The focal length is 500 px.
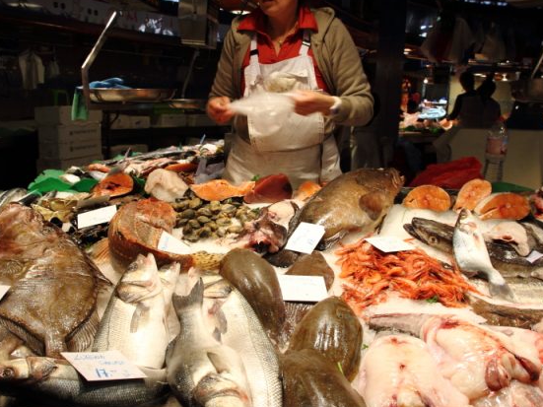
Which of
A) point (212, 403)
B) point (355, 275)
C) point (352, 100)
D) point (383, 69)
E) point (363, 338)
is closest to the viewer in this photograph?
point (212, 403)

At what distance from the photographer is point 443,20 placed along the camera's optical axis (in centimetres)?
745

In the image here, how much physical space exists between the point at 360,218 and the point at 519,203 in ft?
3.06

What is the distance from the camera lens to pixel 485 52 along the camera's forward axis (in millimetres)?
7805

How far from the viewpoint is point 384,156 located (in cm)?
659

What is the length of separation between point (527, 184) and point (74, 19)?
7.03 metres

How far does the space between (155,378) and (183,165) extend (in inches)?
114

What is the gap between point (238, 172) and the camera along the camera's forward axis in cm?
372

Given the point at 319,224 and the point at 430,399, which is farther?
the point at 319,224

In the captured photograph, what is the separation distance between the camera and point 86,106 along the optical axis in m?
3.04

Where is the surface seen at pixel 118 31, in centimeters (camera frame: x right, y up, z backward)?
(-256, 289, -815)

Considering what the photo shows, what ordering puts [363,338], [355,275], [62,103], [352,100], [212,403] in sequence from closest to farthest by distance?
1. [212,403]
2. [363,338]
3. [355,275]
4. [352,100]
5. [62,103]

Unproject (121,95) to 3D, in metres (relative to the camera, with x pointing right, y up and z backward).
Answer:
(-0.97, 0.70, -3.15)

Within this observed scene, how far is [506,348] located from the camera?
1.55 meters

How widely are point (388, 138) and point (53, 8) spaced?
5553 millimetres

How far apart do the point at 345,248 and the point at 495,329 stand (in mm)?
834

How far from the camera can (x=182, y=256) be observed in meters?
2.06

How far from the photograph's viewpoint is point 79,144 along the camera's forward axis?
289 inches

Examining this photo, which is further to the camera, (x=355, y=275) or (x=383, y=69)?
(x=383, y=69)

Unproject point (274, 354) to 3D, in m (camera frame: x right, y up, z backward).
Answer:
(0.01, -0.43, -1.43)

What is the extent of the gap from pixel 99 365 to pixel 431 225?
1872mm

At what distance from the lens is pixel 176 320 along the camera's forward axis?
66.6 inches

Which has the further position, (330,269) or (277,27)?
(277,27)
